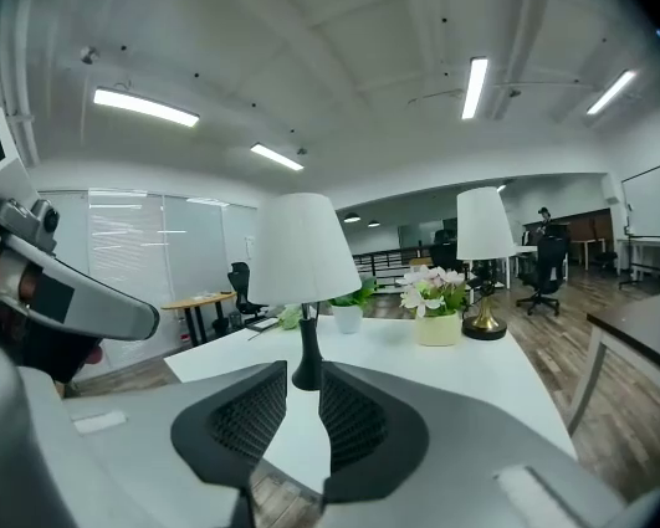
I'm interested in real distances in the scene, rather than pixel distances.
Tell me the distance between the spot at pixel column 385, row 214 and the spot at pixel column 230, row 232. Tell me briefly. Somewhere around 3.47m.
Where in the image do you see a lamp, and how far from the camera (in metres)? column 303, row 251, 0.27m
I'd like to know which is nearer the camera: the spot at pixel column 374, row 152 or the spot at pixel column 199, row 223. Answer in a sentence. The spot at pixel column 199, row 223 is closer to the camera.
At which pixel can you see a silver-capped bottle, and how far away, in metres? I can't see the silver-capped bottle here.
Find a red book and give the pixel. I can't see the red book here.
